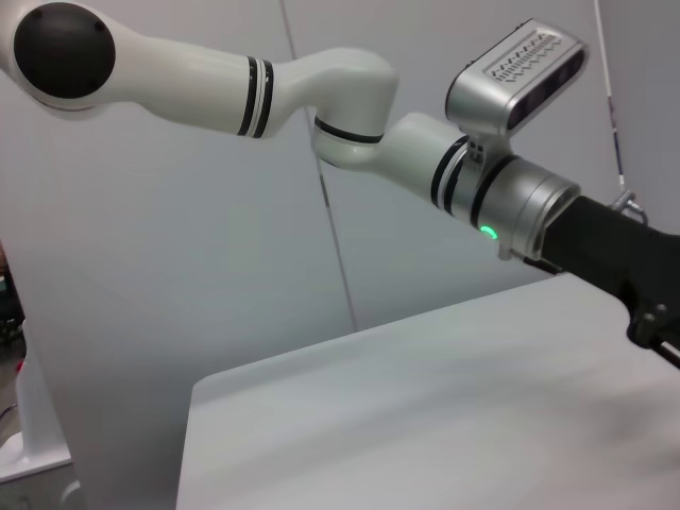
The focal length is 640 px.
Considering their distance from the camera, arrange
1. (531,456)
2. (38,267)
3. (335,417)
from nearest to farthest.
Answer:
1. (531,456)
2. (335,417)
3. (38,267)

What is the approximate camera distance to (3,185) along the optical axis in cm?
84.6

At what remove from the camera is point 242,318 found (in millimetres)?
933

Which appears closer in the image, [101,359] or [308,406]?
[308,406]

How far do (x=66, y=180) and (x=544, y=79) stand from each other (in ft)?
2.20

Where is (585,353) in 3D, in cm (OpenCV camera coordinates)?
(26.0, 10.5, 70.6)

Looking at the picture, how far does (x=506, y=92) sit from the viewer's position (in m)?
0.41

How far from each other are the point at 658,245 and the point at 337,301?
0.57 metres

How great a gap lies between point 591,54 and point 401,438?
650 millimetres

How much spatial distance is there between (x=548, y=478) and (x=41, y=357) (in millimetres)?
692

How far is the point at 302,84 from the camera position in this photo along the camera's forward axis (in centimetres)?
51.0

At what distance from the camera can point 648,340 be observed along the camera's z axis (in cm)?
41.5

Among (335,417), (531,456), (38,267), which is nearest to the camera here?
(531,456)

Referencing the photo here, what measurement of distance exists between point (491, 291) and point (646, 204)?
25.2 cm

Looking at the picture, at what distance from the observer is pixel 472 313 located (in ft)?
2.99

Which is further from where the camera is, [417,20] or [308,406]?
[417,20]

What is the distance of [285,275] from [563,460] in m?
0.51

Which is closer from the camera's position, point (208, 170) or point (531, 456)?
point (531, 456)

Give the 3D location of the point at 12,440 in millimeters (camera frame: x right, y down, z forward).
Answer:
(-1069, 587, 2072)

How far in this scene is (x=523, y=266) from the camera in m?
0.99

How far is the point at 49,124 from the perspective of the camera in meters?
0.85

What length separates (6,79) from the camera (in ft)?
2.72

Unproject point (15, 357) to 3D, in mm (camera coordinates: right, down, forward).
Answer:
(-1794, 547, 3515)
